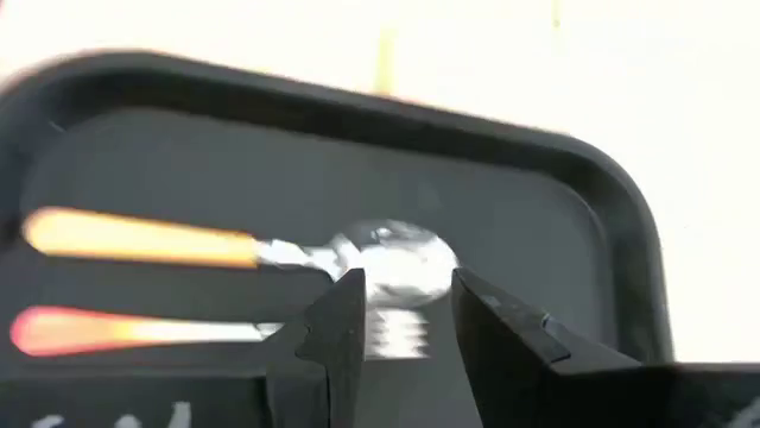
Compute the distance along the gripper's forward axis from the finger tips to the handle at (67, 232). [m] The handle at (67, 232): 0.06 m.
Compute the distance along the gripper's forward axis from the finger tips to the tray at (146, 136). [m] The tray at (146, 136): 0.10 m.
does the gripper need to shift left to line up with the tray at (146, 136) yes
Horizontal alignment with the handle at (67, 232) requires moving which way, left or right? My answer: left.
